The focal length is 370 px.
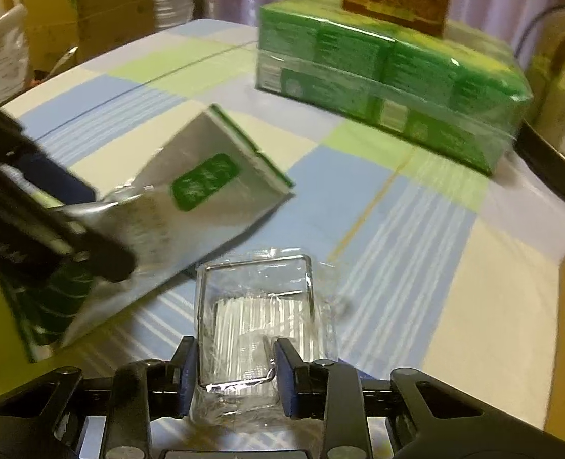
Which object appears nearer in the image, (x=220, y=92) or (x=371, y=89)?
(x=371, y=89)

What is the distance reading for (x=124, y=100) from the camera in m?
0.356

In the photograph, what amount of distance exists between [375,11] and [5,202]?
36.5 centimetres

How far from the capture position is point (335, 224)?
0.251 meters

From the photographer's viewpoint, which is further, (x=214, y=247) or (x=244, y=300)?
(x=214, y=247)

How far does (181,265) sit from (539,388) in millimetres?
227

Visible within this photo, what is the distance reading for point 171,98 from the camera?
360mm

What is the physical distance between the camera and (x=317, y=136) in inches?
12.93

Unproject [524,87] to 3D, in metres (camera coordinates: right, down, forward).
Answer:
(0.214, -0.125, 0.264)

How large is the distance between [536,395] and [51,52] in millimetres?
1278

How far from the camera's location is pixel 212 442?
5.47 inches

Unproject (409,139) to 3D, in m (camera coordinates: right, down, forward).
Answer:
(0.123, -0.086, 0.342)

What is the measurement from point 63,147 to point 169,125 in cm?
9.9

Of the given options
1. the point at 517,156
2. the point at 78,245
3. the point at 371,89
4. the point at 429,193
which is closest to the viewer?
the point at 78,245

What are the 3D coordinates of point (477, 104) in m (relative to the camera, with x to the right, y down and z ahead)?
(0.171, -0.108, 0.284)

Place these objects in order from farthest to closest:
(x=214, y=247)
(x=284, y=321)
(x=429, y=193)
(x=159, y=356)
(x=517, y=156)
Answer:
(x=517, y=156)
(x=429, y=193)
(x=214, y=247)
(x=159, y=356)
(x=284, y=321)

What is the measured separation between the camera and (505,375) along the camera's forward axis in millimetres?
180

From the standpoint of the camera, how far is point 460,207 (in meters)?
0.282

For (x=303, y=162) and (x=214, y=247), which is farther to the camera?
(x=303, y=162)

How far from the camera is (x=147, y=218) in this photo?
7.12 inches

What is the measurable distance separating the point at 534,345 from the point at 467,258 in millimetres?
78

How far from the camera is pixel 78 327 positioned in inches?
6.28

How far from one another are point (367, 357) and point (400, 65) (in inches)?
9.69
